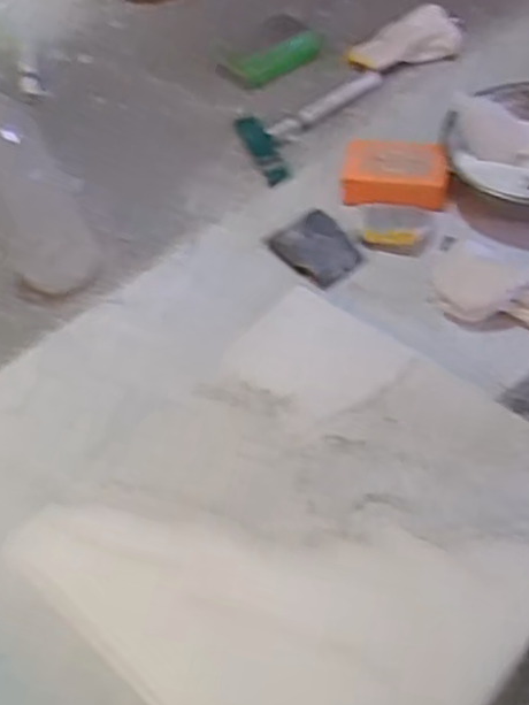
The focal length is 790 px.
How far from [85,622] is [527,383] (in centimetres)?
35.3

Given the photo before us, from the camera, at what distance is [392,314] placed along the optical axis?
630 millimetres

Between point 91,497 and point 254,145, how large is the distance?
40.8cm

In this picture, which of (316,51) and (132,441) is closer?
(132,441)

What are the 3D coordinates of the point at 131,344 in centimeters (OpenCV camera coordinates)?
(-10.6, -0.6, 65.1)

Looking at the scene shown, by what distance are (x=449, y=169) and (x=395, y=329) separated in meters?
0.164

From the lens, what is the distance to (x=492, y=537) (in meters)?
0.499

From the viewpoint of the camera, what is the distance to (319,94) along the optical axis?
823 mm

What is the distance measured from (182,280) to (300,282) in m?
0.103

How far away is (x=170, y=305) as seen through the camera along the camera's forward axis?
2.198 ft

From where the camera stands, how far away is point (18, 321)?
698mm

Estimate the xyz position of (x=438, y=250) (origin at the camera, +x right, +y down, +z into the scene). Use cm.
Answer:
(15.0, -8.7, 66.4)

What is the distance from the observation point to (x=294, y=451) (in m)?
0.558

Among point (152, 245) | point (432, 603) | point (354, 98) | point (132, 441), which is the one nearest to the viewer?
point (432, 603)

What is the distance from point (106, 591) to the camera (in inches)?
20.24

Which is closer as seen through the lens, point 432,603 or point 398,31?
point 432,603

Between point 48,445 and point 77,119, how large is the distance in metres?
0.423

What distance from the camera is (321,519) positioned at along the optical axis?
52.5 centimetres

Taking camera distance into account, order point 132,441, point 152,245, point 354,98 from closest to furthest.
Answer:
point 132,441 < point 152,245 < point 354,98

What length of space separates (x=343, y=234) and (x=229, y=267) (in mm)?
103

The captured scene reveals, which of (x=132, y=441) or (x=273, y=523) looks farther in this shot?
(x=132, y=441)

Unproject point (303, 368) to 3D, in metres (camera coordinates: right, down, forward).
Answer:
(0.031, 0.013, 0.600)

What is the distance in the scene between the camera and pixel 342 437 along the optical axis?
1.836 ft
